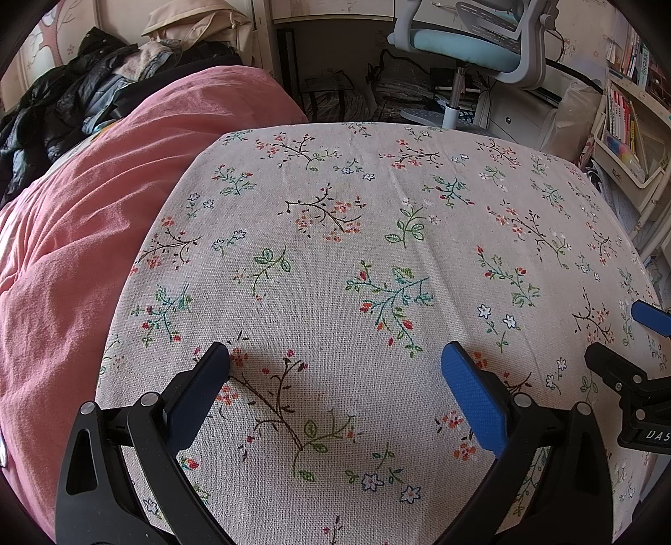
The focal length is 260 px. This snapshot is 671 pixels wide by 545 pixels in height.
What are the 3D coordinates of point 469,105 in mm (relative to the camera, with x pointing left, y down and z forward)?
(-621, -765, 879)

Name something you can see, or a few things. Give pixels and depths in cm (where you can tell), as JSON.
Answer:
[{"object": "floral tablecloth", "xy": [378, 234], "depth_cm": 14.9}, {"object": "pink quilt", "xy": [76, 218]}]

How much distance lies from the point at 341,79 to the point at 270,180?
1.228m

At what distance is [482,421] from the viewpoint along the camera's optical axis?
6.3cm

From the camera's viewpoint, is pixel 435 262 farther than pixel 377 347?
Yes

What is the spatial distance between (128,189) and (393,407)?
0.235 meters

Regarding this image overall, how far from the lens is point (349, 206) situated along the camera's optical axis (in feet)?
0.534

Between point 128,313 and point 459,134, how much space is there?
323mm

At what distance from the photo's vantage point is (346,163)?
7.50 inches

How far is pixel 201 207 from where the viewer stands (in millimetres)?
163

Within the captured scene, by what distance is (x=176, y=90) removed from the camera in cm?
26.3

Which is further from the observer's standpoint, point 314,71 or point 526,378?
point 314,71

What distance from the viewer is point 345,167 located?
188 mm

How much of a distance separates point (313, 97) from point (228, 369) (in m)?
1.178

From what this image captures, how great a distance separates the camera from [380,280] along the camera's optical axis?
0.131 metres

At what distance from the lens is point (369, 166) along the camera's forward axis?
0.619ft

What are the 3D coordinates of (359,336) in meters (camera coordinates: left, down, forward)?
(-0.012, 0.029, 0.114)

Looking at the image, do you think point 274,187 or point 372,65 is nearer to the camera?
point 274,187
